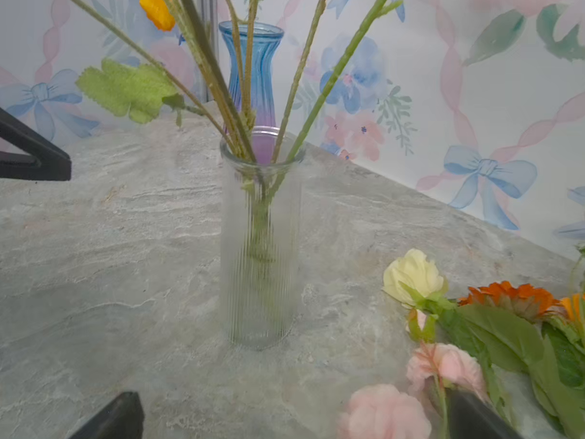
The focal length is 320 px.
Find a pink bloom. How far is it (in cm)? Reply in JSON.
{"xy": [383, 432], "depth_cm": 24.8}
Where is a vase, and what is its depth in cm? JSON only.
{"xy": [260, 214], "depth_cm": 25.9}
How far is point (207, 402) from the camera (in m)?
0.298
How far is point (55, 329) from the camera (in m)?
0.336
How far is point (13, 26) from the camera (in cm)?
52.7
